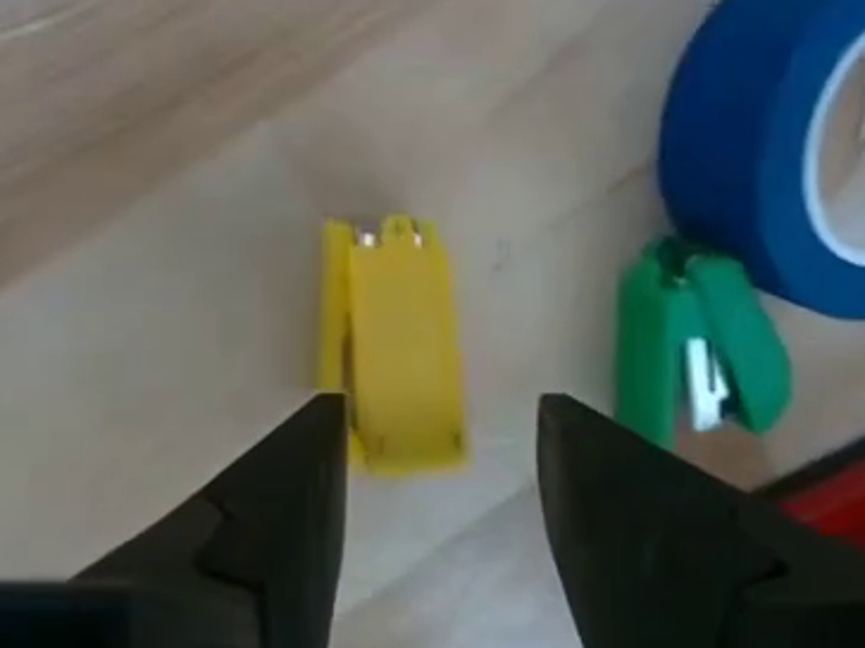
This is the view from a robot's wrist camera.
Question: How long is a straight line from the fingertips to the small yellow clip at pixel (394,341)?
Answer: Roughly 0.6 inches

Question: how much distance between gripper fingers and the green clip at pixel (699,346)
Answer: Roughly 2.2 inches

